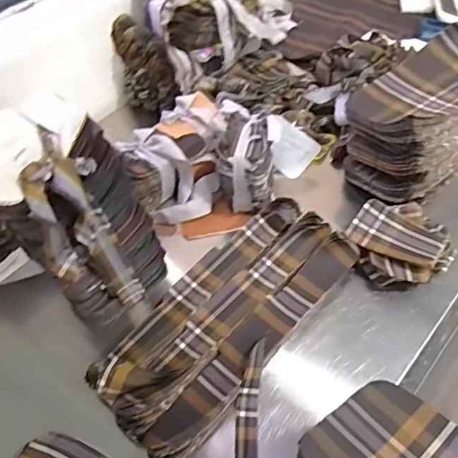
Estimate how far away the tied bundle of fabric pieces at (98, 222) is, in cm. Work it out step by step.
Opposite edges: (38, 125), (134, 324)
Actual size ≈ 27.2 cm
Apparent size = √((134 - 38)² + (324 - 125)²) = 221 px
Focal length ≈ 490 px
Distance = focal length · actual size / apparent size = 490 · 27.2 / 221 = 60.3 cm
